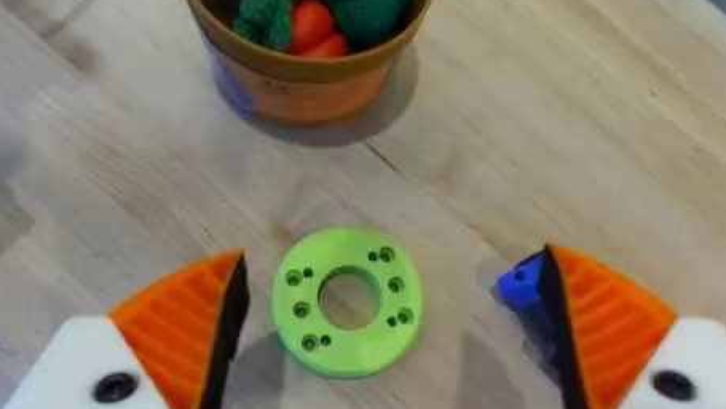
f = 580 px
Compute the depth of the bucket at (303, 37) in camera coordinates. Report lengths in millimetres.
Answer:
About 334 millimetres from the camera.
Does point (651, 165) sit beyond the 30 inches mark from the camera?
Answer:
No.
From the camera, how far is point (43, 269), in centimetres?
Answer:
Depth: 33.7 centimetres.
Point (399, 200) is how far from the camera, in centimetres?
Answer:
The camera is 38.6 centimetres from point (399, 200).
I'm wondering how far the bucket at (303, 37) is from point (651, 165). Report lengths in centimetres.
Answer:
Looks like 27.3 centimetres.
